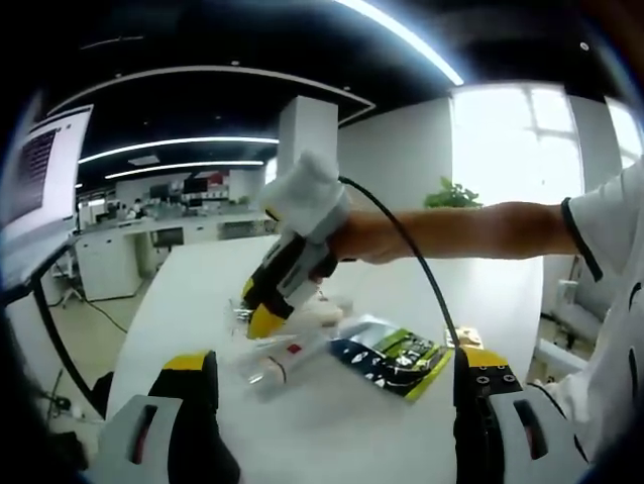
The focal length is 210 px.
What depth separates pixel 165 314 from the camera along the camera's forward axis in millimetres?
309

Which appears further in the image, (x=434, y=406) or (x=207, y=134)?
(x=207, y=134)

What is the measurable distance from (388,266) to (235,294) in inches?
17.49

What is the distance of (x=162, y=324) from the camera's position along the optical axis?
0.275 meters

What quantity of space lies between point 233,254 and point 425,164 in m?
2.706

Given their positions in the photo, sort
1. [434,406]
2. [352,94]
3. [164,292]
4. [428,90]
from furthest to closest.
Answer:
[352,94] → [428,90] → [164,292] → [434,406]

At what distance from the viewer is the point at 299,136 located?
109.22 inches

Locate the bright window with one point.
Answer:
(525, 142)

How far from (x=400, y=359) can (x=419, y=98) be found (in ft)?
10.934

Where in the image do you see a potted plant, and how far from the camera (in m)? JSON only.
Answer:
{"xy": [452, 192], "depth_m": 0.984}

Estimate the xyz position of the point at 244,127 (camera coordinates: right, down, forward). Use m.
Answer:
(-1.618, -2.385, 3.804)

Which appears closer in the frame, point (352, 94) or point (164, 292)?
point (164, 292)

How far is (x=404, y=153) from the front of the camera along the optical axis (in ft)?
9.143

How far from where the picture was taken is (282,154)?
3.145 meters

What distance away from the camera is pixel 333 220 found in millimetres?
206

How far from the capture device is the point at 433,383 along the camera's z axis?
0.182m

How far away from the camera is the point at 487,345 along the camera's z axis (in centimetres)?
22.7

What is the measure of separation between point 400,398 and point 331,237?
188 millimetres

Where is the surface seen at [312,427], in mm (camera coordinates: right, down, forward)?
(-11, 167, 140)
